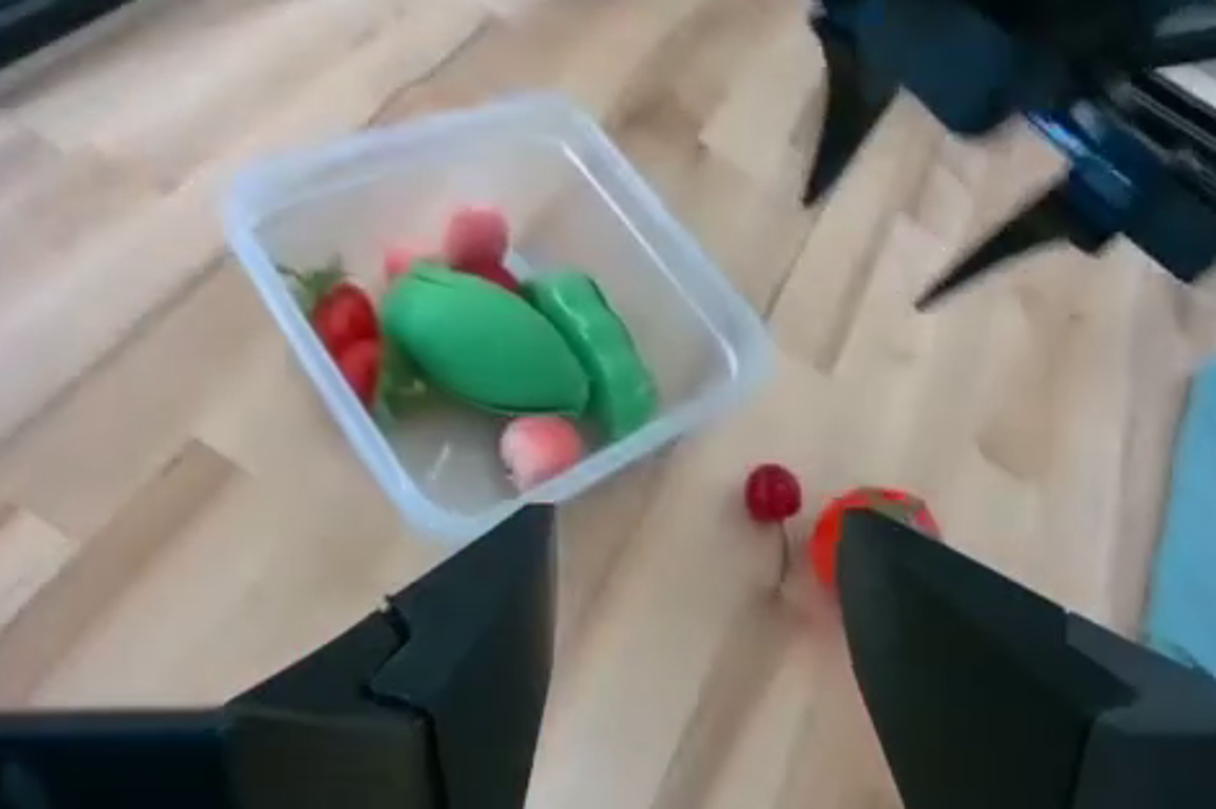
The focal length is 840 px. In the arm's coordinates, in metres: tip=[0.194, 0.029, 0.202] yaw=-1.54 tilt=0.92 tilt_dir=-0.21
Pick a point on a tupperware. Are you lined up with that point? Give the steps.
Tupperware: pixel (678, 271)
Going straight down, the gripper lands at: (459, 760)
Offset right in the image ≈ 0.072 m
Offset up in the image ≈ 0.201 m
Image right, in the arm's axes = (cos(yaw), sin(yaw)) = (cos(-1.54), sin(-1.54)) = (0.031, -1.000)
Image up, in the arm's axes = (-sin(yaw), cos(yaw)) = (1.000, 0.031)
Move = offset right × image right + offset up × image up = 0.072 × (0.031, -1.000) + 0.201 × (1.000, 0.031) = (0.203, -0.066) m
New position = tip + move = (0.194, 0.029) + (0.203, -0.066) = (0.397, -0.037) m
Length of the move = √(0.203² + (-0.066)²) = 0.213 m
Lined up (within 0.02 m)? 0.213 ≥ 0.02, so no
